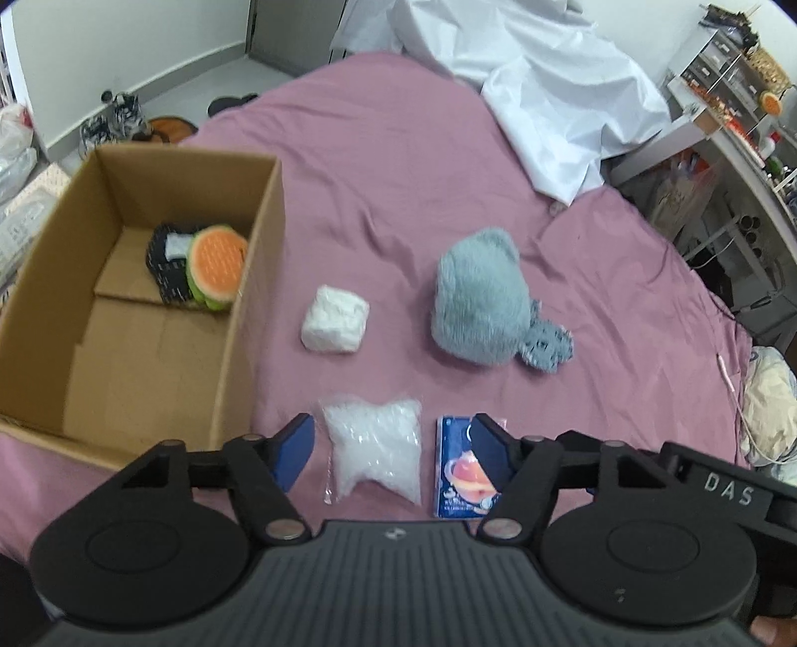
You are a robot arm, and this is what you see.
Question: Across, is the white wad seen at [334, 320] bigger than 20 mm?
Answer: Yep

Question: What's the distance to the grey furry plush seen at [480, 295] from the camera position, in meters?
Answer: 0.234 m

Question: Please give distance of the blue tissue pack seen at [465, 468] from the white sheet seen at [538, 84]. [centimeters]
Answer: 62.4 cm

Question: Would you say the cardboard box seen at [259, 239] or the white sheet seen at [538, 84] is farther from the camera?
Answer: The white sheet

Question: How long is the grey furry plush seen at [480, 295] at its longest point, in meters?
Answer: 0.101 m

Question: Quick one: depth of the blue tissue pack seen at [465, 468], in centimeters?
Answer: 22.8 cm

